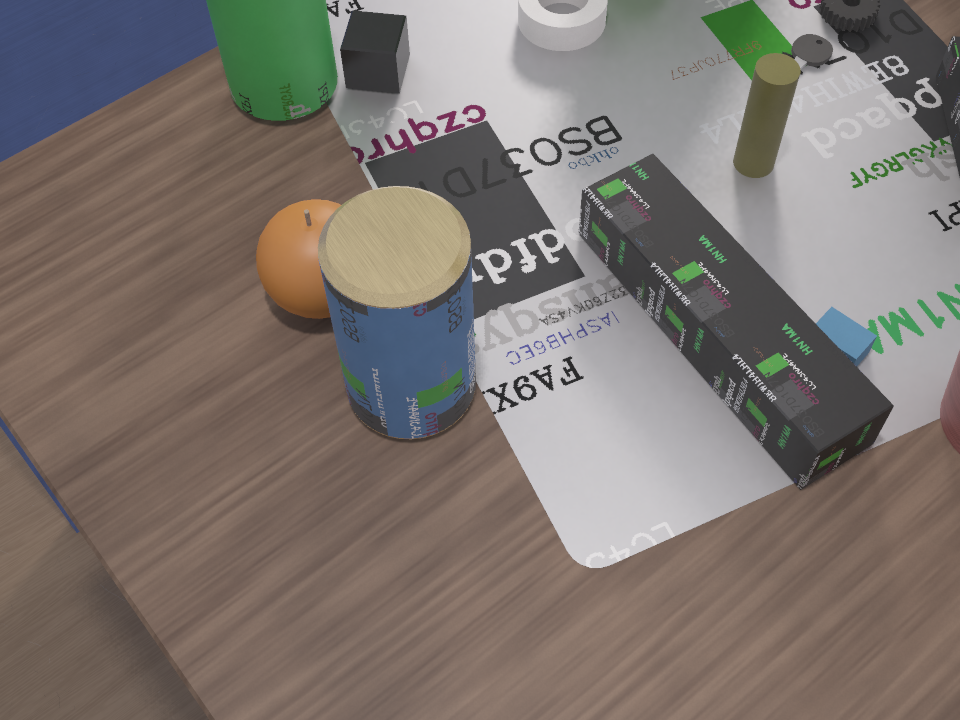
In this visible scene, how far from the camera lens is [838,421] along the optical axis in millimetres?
559

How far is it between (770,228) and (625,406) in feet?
0.472

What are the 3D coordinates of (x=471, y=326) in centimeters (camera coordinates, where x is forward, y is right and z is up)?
(55.9, -0.4, 1.6)

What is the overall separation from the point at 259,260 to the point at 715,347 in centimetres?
23.3

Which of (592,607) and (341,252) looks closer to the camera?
(341,252)

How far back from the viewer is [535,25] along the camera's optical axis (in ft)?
2.424

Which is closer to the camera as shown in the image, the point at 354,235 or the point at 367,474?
the point at 354,235

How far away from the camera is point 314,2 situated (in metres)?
0.661

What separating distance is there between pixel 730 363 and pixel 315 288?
0.208 m

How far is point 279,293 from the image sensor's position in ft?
2.002

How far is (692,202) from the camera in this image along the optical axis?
631mm

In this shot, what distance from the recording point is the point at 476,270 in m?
0.658

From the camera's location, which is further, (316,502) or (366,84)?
(366,84)

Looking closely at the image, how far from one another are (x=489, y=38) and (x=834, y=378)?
1.059 feet

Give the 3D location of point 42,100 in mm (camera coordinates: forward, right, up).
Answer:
(1073, -390, 231)

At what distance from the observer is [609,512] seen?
579 mm

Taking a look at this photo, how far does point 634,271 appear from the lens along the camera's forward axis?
0.630 metres
